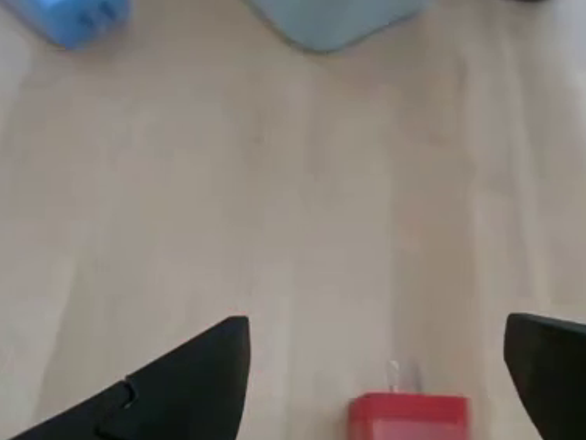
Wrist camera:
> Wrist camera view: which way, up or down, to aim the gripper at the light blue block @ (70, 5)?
Up.
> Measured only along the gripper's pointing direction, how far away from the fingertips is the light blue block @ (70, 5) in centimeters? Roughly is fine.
17cm.
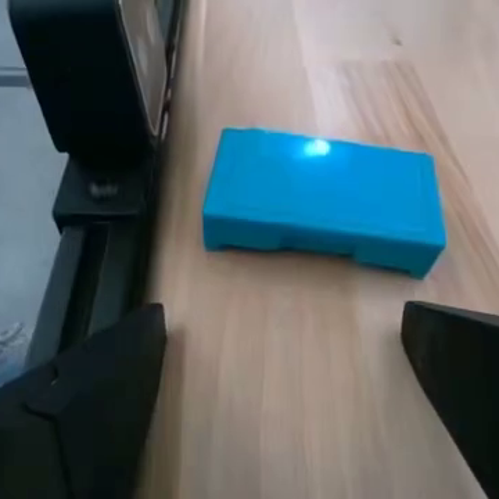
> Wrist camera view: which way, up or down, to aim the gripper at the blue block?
Up.
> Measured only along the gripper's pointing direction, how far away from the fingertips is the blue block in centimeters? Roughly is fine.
2cm.
